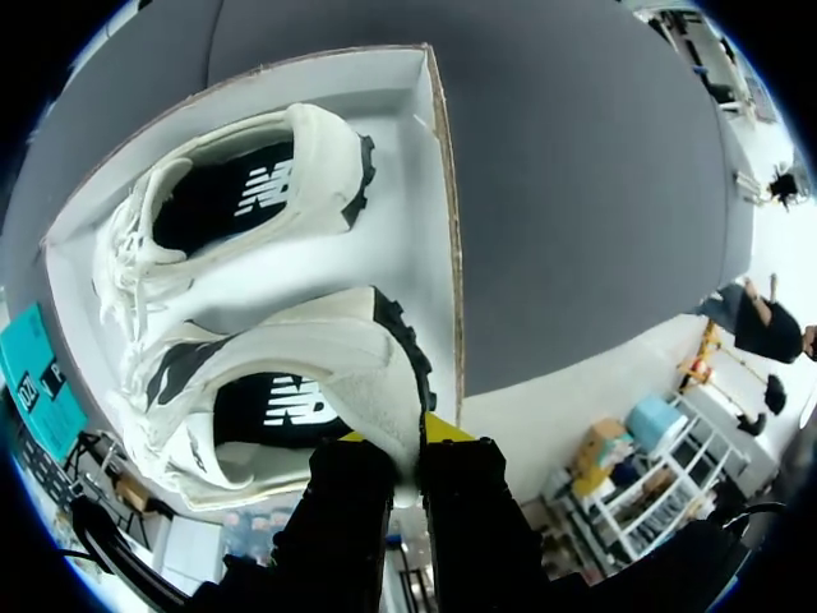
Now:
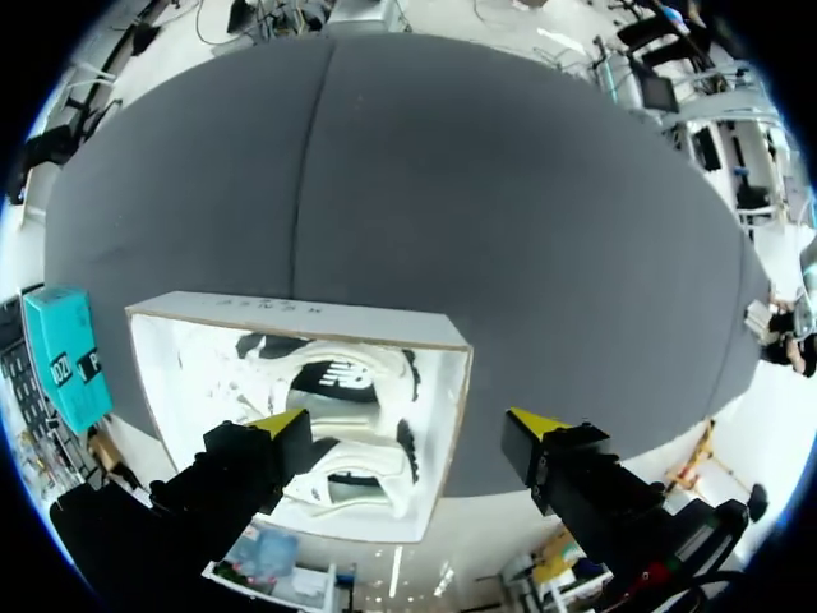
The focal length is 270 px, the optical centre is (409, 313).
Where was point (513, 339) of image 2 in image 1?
[496, 130]
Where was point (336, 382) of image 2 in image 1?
[255, 205]
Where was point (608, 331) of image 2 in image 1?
[605, 137]
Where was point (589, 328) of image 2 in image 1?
[583, 129]
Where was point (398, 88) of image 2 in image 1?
out of view
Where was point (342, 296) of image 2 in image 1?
hidden
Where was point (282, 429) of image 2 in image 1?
on the gripper
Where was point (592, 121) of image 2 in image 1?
out of view
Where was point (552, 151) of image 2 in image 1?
out of view
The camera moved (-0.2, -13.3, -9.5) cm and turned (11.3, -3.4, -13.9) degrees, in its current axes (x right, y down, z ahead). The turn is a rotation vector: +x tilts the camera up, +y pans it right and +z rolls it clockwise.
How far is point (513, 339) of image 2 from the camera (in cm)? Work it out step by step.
Same point in image 1: (496, 130)
Lens distortion: too large to triangulate
Estimated depth: about 31.1 cm
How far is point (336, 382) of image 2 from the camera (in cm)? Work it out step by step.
Same point in image 1: (255, 205)
Lens distortion: too large to triangulate
Estimated depth: about 26.5 cm
